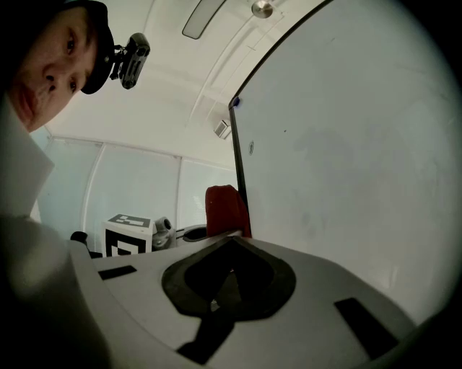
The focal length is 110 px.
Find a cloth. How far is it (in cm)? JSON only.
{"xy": [224, 210], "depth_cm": 17.3}
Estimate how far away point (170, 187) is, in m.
1.35
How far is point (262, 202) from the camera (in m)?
0.15
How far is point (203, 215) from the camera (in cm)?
147.1
